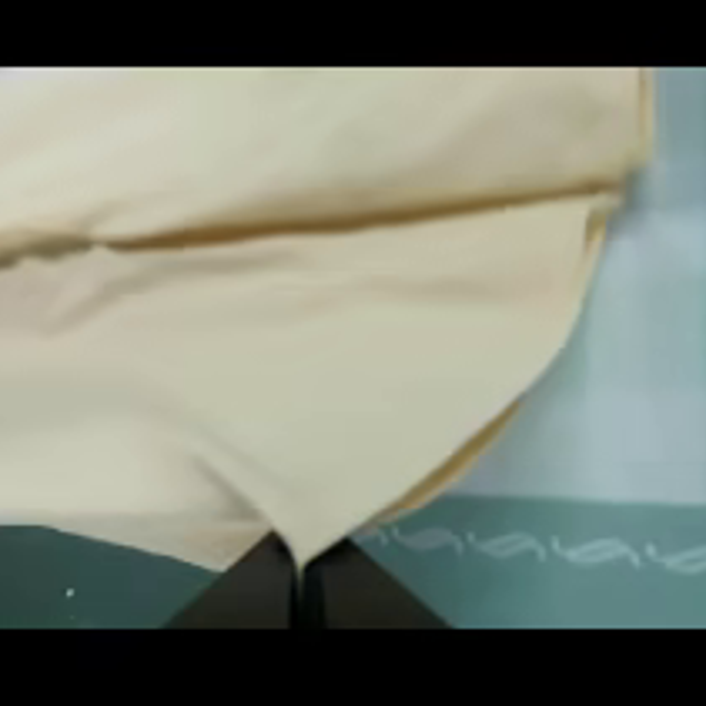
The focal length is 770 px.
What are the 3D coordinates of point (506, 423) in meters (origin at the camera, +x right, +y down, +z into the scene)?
(0.061, 0.028, 0.309)

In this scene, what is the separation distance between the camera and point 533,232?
0.281 meters

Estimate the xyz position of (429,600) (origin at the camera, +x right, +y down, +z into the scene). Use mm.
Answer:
(32, 105, 322)

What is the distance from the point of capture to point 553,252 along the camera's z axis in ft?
0.923

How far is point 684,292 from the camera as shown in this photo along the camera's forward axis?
0.922 ft

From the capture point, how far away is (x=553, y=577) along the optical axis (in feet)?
0.987

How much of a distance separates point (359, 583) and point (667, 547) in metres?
0.177

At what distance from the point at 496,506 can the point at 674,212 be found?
5.00 inches

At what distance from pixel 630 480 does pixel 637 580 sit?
3.7 centimetres

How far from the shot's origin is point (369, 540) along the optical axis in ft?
1.097

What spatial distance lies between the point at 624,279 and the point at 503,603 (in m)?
0.134

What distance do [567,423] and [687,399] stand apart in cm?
4.2

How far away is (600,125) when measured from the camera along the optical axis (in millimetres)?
278

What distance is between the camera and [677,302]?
28.2 centimetres

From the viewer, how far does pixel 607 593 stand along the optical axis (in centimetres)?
29.2

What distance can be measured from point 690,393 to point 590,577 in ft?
0.255

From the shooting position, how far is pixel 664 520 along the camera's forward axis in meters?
0.284

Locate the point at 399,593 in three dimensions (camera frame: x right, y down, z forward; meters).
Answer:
(0.009, 0.046, 0.145)
